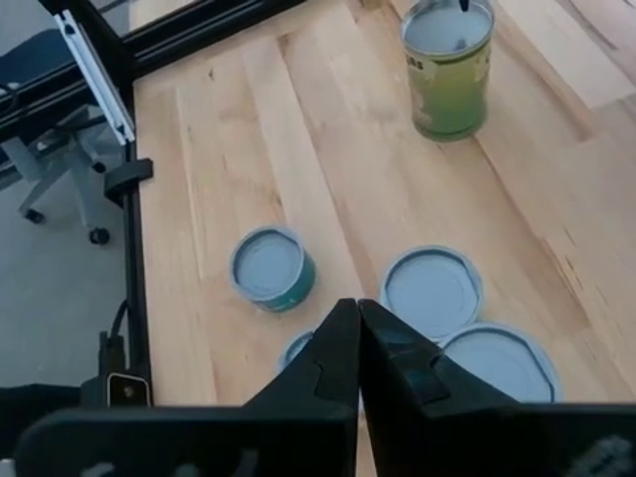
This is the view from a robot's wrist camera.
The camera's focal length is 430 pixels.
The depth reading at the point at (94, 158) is 62 inches.
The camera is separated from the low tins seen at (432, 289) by 11 inches.
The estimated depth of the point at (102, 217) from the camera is 65 inches.
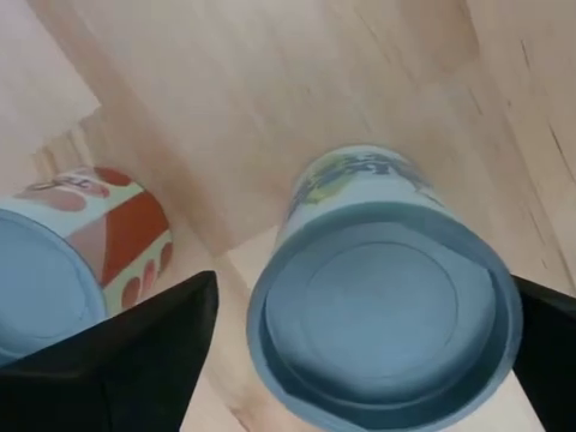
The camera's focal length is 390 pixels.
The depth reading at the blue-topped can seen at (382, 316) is 4 inches.
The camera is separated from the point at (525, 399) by 7 inches.
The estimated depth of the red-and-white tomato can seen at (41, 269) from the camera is 5 inches.
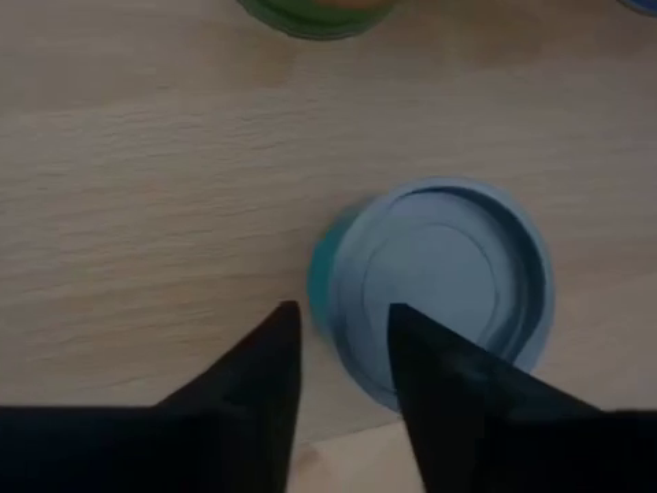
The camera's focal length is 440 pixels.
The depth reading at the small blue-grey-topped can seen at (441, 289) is 4 inches.
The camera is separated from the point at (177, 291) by 5 inches.
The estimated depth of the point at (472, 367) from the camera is 3 inches.
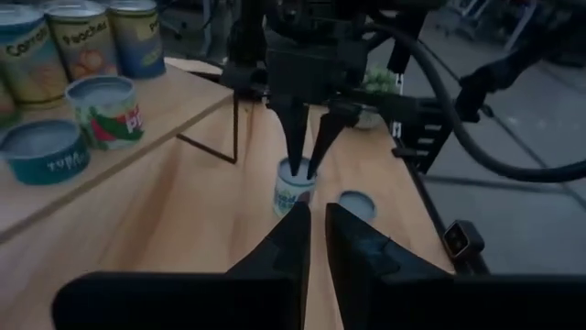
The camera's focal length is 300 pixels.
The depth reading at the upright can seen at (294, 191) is 17 inches.
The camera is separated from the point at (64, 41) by 14 inches.
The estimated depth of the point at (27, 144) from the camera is 11 inches.
